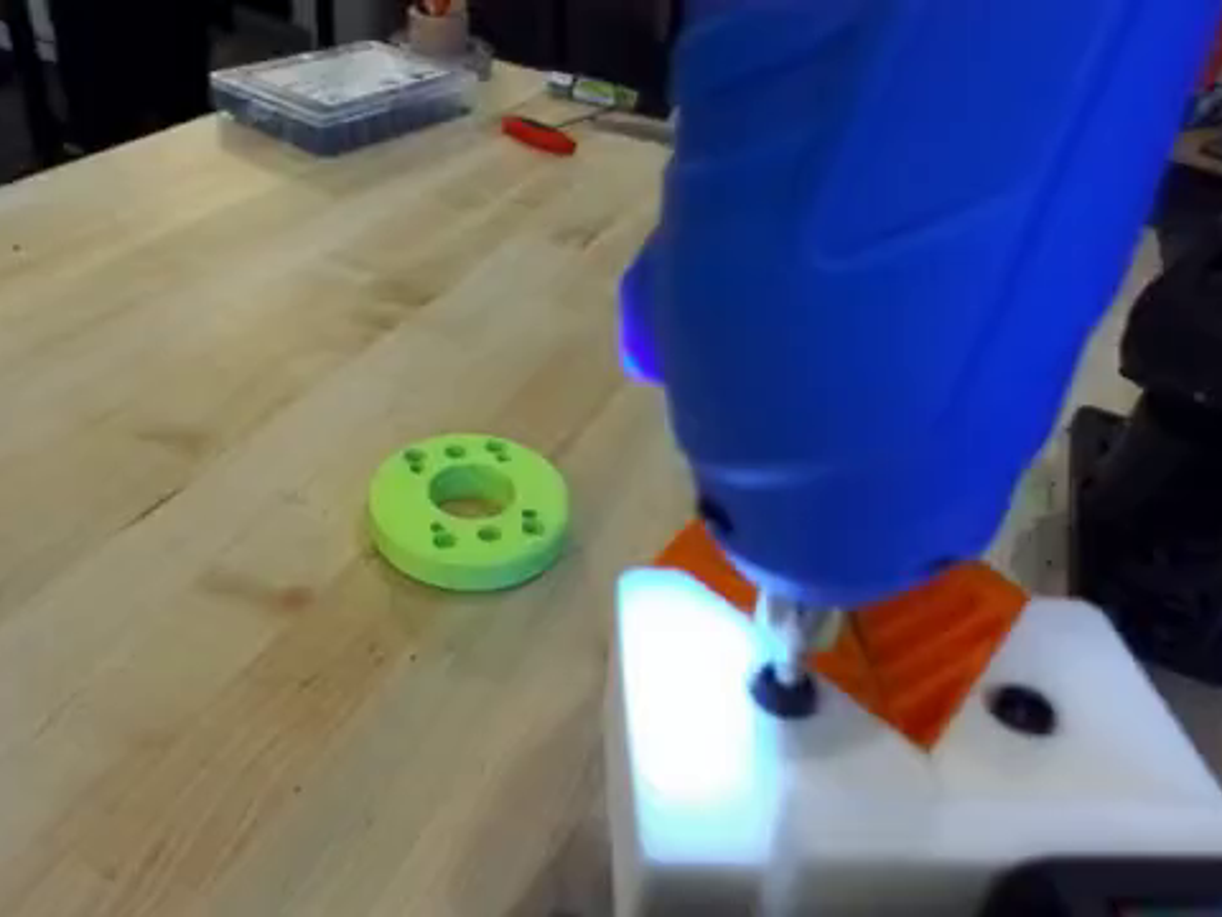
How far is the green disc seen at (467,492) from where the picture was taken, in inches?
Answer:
About 16.8in
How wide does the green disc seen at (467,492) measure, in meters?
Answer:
About 0.084m
